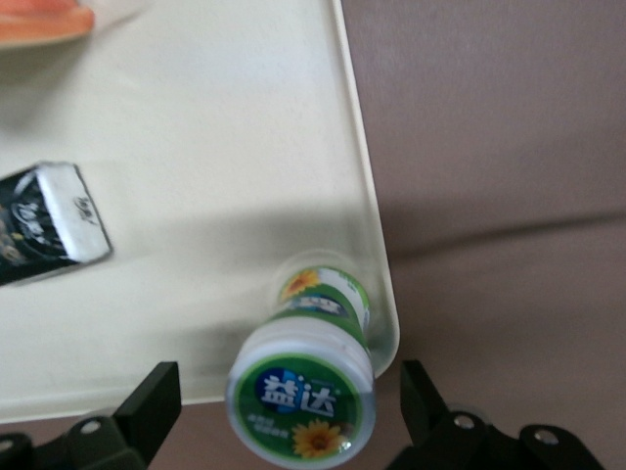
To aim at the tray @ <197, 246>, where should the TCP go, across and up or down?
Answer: Left: 2.3 inches; up: 1.6 inches
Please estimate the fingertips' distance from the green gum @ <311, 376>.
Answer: 1.4 inches
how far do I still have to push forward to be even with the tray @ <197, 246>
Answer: 2.4 inches
